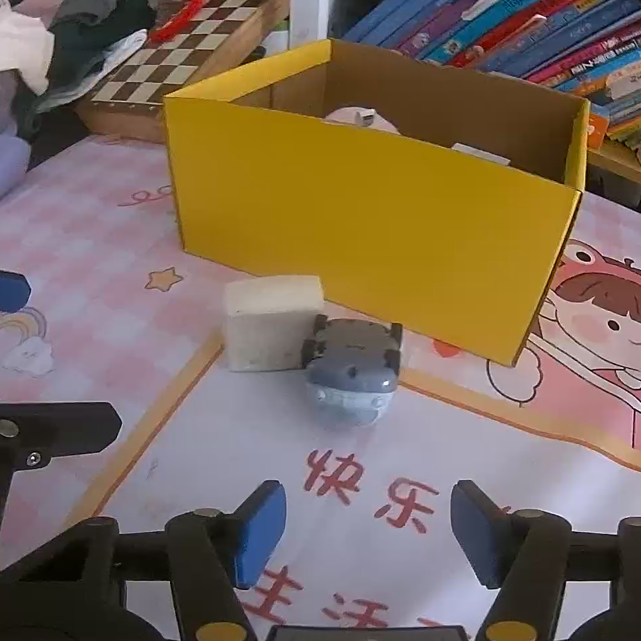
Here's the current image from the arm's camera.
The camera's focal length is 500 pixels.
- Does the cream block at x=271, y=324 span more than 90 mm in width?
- No.
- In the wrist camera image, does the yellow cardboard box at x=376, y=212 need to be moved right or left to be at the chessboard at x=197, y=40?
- Left.
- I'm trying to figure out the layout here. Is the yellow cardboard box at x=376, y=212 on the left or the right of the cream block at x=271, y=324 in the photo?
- Right.
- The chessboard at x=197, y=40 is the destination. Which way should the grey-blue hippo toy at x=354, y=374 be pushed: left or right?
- Left.
